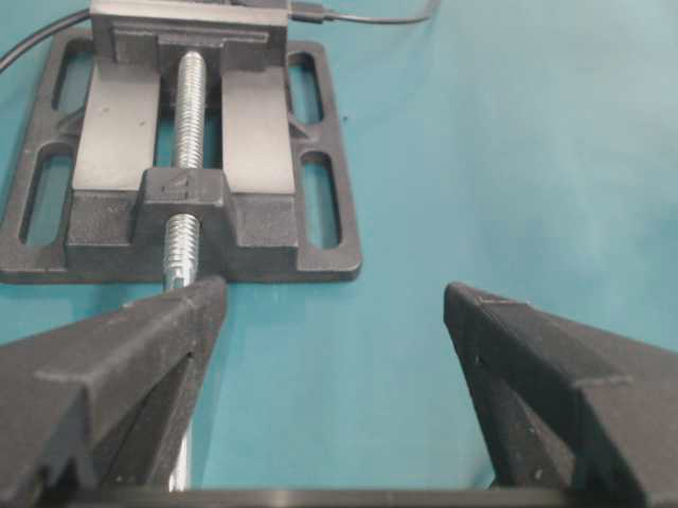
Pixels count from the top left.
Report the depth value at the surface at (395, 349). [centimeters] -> 30.0
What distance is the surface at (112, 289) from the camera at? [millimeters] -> 298
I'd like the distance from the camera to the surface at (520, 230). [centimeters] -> 36.1
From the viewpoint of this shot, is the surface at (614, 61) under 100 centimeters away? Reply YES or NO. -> YES
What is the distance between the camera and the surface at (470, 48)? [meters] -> 0.469
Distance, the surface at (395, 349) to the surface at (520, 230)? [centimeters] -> 11.0
